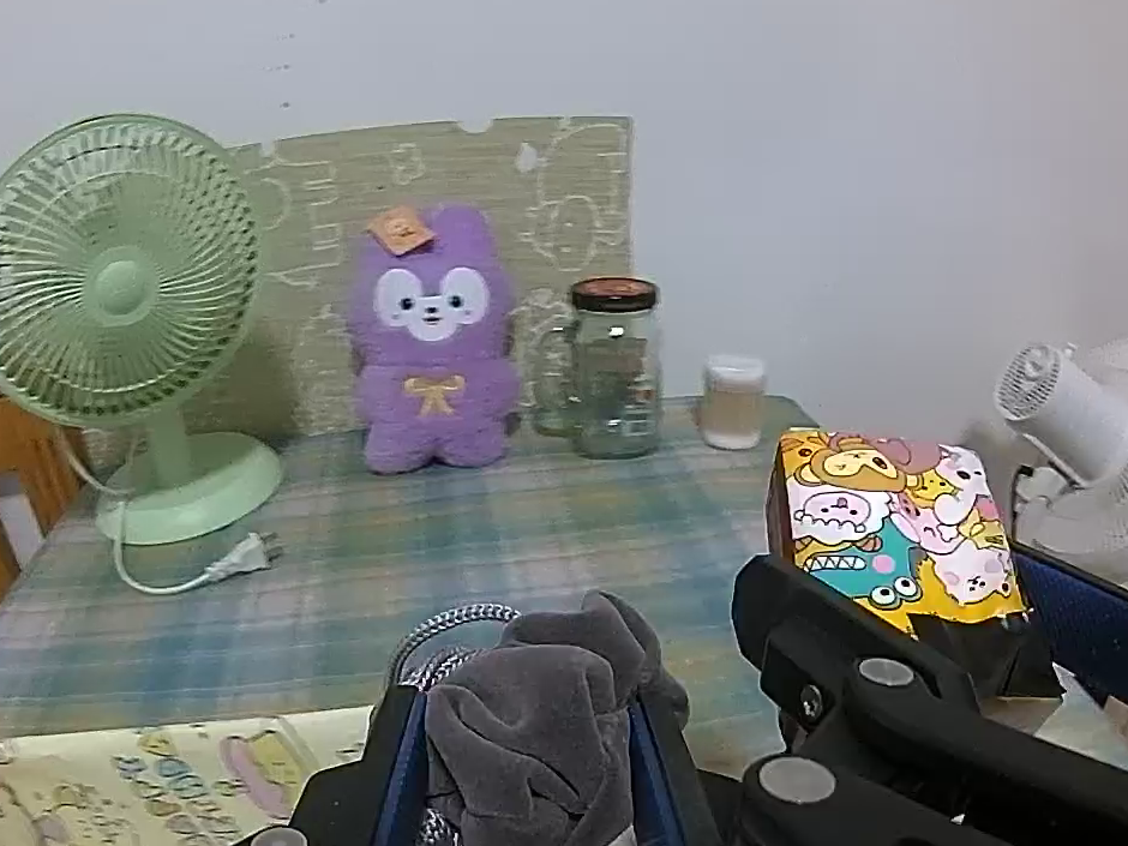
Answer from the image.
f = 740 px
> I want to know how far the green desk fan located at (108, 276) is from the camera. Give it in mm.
390
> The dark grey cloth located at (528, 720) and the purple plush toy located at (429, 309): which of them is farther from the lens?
purple plush toy
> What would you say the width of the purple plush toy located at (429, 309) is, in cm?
12.6
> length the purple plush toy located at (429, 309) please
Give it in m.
0.180
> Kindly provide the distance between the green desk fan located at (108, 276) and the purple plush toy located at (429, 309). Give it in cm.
25.7
